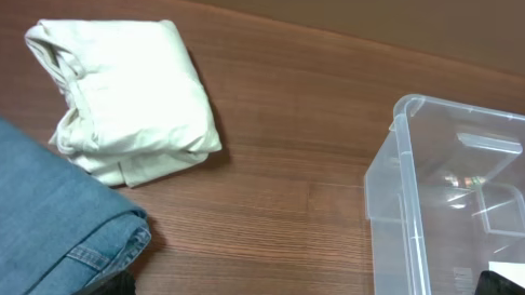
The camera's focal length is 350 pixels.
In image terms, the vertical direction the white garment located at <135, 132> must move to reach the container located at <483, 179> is down.
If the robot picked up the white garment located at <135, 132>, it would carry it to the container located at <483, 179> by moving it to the right in the frame.
